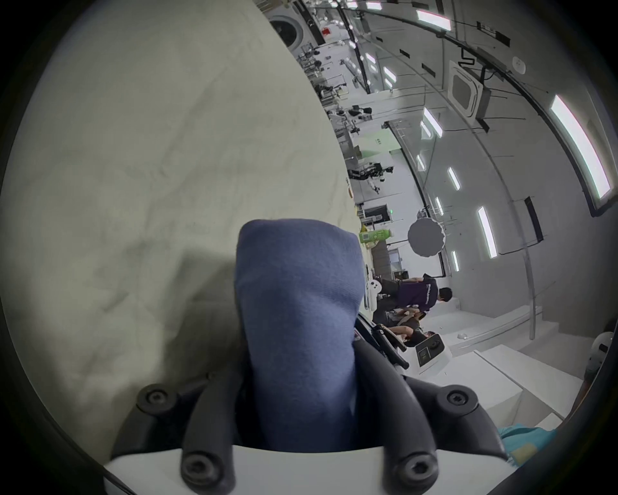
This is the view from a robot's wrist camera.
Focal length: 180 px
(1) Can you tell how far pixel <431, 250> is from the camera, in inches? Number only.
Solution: 119.7
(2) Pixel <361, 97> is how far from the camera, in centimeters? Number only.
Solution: 514.9
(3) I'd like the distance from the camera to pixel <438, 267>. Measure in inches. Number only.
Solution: 271.2
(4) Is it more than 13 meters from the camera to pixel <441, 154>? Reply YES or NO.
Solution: NO.
